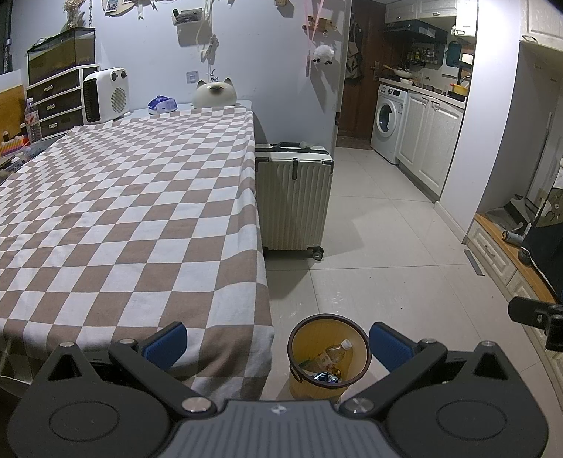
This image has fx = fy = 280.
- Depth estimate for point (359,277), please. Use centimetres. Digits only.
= 131.7
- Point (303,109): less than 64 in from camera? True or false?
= True
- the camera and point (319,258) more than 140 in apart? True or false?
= False
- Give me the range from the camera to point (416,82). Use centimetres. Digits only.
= 248.4
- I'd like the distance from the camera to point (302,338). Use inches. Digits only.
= 31.3
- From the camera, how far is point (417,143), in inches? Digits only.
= 87.0
